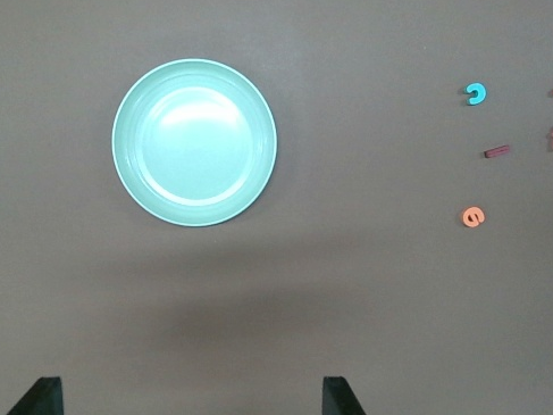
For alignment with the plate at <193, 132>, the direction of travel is left.
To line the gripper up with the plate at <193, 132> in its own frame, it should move 2.5 centimeters to the left and 13.6 centimeters up.
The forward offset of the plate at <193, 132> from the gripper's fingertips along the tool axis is 38.9 centimeters.
